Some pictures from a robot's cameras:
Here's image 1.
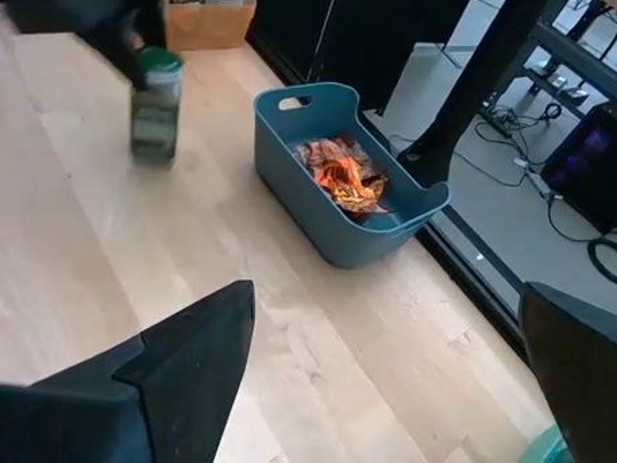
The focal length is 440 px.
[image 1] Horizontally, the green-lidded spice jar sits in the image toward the left.
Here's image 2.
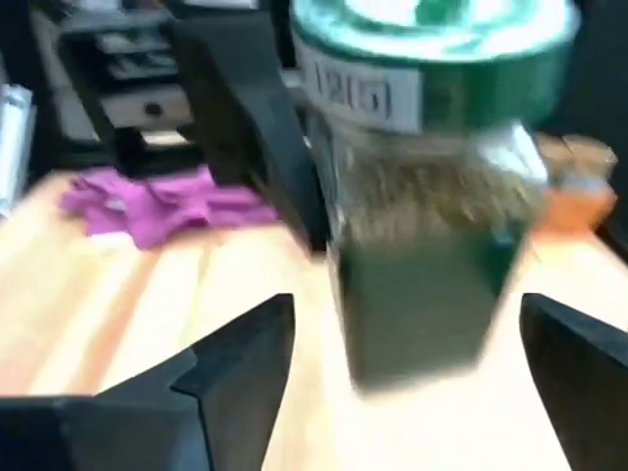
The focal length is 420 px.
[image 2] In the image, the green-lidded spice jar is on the right.
